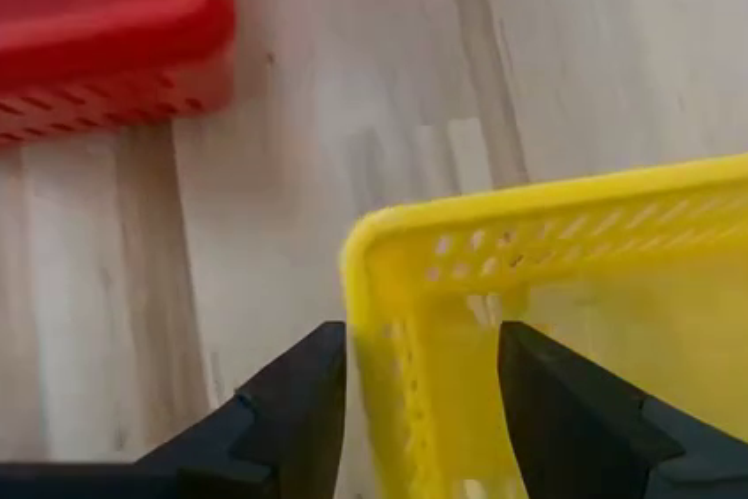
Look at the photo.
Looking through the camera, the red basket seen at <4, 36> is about one hundred eight millimetres away.
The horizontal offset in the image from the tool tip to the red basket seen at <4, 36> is eighty-one millimetres to the left.
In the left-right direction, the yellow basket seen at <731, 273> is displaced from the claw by ninety-three millimetres to the right.
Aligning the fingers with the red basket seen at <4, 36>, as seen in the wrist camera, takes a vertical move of fifty-seven millimetres up.
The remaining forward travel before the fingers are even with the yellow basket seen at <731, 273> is fifty-eight millimetres.
